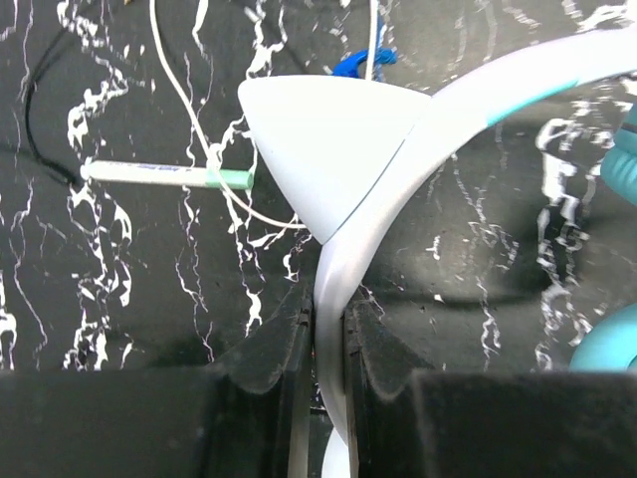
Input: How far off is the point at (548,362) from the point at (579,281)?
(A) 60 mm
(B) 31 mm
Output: A
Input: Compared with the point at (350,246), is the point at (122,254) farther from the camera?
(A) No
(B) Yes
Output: B
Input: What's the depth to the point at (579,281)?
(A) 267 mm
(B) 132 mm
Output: A
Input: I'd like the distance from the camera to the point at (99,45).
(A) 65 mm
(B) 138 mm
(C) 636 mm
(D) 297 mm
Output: D
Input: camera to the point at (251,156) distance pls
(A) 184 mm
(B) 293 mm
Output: B
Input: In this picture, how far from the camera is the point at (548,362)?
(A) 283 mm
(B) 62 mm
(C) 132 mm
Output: A
